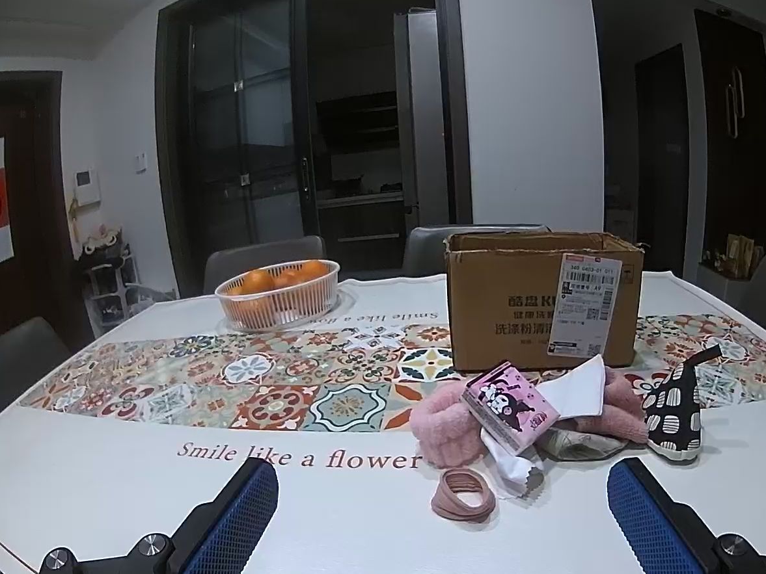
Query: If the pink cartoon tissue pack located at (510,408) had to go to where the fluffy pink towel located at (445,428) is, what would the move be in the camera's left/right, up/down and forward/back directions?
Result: 5 centimetres to the left; 2 centimetres down; 1 centimetre forward
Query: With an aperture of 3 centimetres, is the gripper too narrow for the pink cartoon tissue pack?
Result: Yes
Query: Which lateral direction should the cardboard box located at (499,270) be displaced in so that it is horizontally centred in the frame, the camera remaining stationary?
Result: Left
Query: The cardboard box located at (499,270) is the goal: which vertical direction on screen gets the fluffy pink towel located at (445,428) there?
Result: Up
